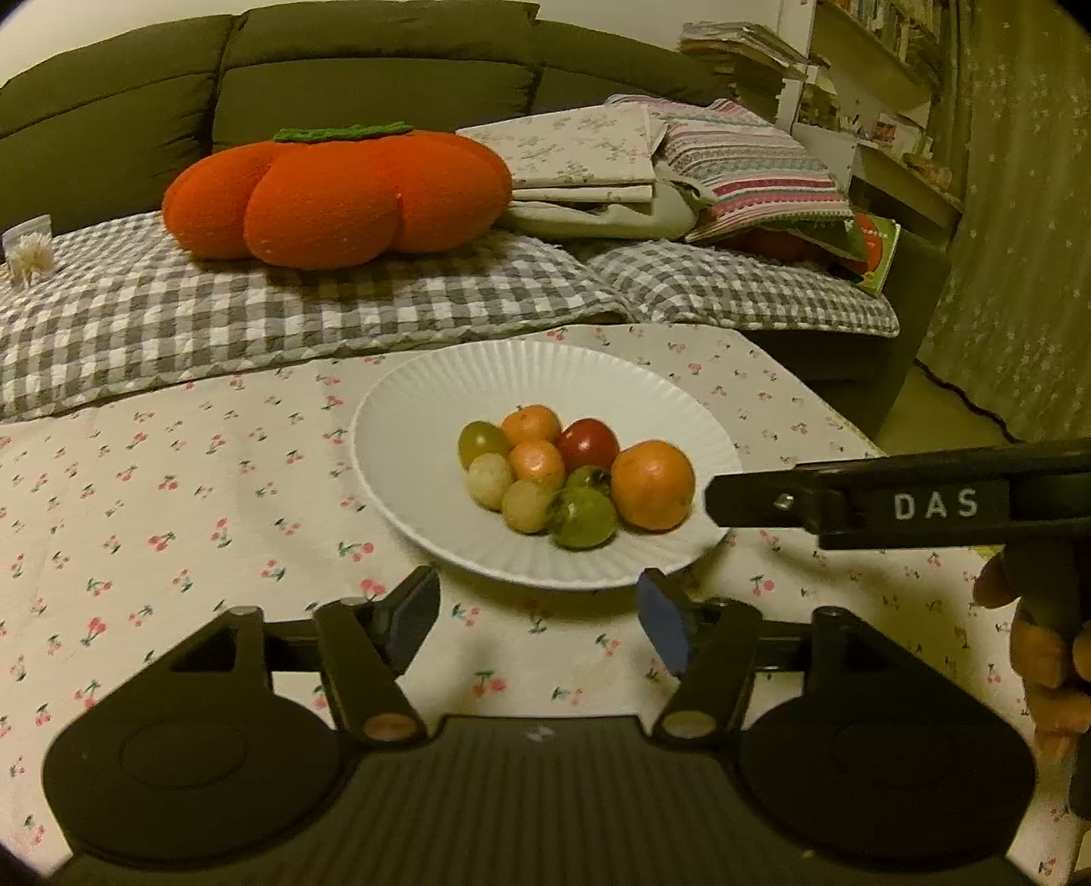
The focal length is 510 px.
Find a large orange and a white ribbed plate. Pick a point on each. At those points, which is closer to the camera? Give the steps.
Large orange: at (653, 484), depth ~ 22.4 cm
White ribbed plate: at (410, 437), depth ~ 27.3 cm
Compare the depths: 22.4 < 27.3
Answer: large orange
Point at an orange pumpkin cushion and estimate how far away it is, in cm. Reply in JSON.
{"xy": [335, 198], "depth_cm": 32.9}
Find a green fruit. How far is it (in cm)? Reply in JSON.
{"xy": [584, 518], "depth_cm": 21.9}
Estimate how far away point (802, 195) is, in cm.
58.8
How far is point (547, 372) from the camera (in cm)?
34.4
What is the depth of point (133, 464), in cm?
25.3
